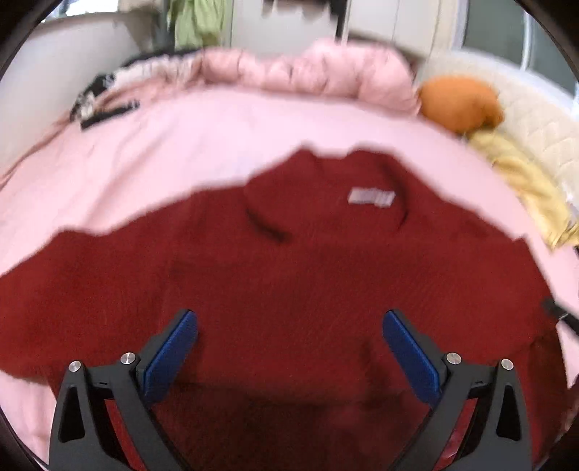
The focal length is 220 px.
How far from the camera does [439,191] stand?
288 millimetres

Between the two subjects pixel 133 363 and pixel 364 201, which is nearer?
pixel 133 363

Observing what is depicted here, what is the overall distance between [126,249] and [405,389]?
0.242m

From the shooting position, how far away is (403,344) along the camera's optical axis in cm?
7.9

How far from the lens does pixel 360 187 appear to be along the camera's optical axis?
25.6 centimetres

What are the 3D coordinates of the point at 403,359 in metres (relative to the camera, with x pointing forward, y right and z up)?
(0.077, 0.049, -0.048)

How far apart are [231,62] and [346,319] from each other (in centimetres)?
87.9

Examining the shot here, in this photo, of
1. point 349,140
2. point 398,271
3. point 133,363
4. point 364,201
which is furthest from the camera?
point 349,140

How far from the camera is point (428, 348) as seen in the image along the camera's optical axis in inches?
2.61

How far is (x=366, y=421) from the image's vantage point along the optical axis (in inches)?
3.84

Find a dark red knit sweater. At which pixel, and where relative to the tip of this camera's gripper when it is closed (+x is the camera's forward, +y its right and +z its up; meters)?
(289, 260), offset (0.039, 0.001, 0.024)

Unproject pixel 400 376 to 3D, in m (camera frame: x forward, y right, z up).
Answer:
(0.116, 0.074, -0.086)

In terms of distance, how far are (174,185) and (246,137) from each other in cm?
16.0

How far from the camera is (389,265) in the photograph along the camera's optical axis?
166 mm

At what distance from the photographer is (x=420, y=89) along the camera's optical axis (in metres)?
0.603

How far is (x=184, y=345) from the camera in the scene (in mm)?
87

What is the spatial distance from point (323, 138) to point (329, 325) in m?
0.326

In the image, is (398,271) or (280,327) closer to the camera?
(280,327)
